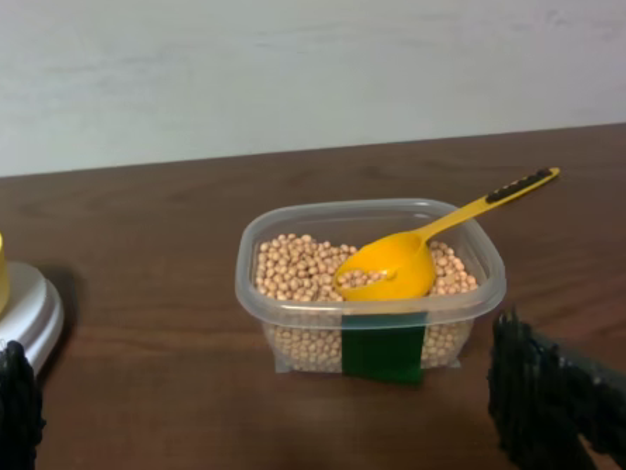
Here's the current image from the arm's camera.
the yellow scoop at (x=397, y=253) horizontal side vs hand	right
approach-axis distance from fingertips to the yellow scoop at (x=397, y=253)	0.196 meters
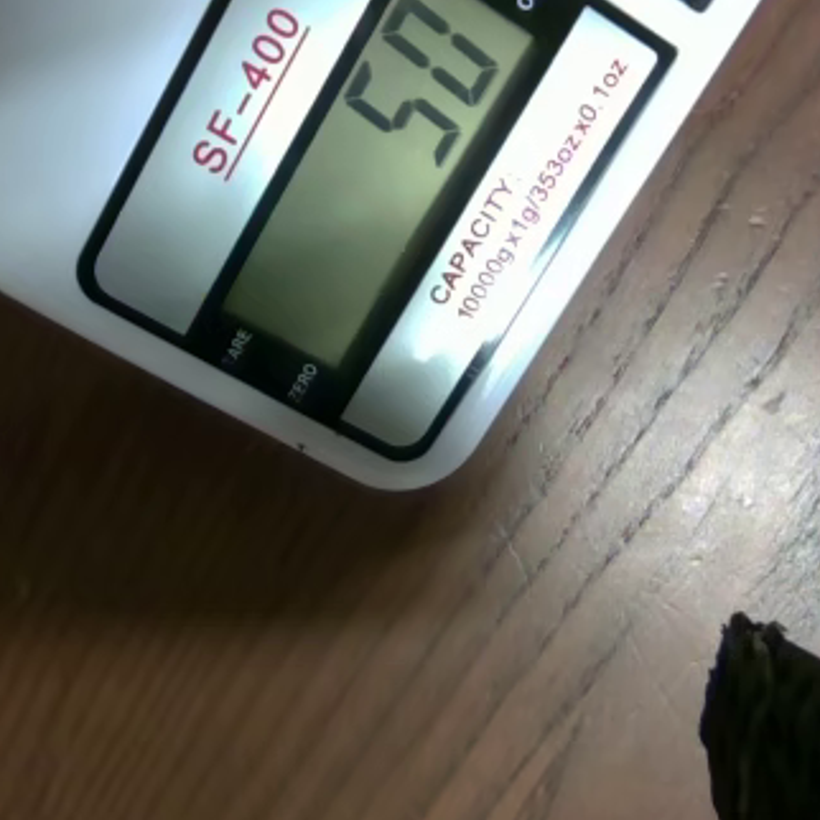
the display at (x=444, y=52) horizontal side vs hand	right
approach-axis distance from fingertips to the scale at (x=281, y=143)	0.044 meters
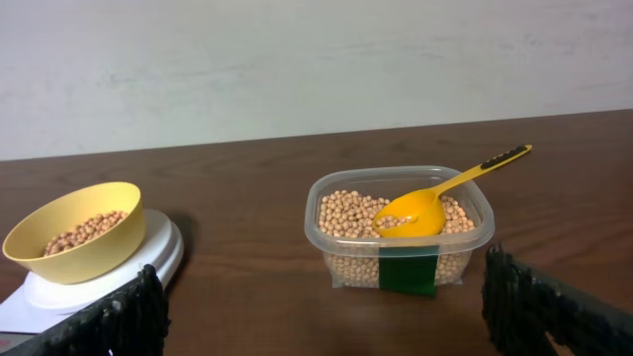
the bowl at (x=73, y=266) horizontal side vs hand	left
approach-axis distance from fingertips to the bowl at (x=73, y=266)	0.145 meters
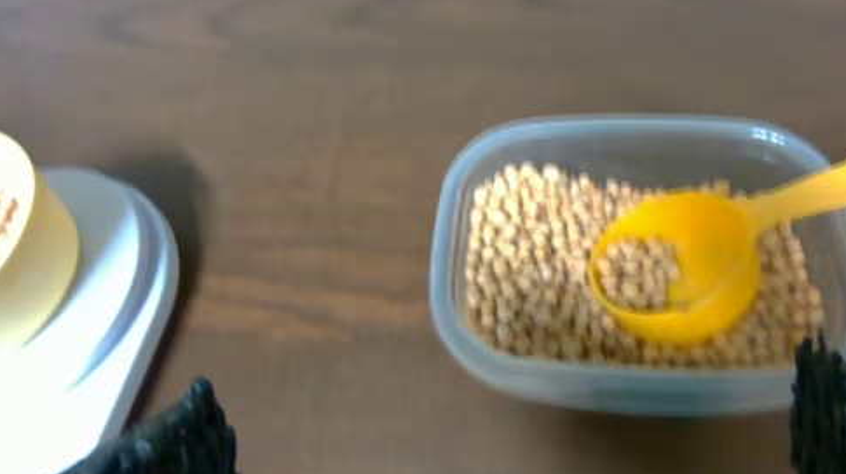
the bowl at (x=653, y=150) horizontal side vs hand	right
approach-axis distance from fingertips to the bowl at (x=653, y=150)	0.166 meters
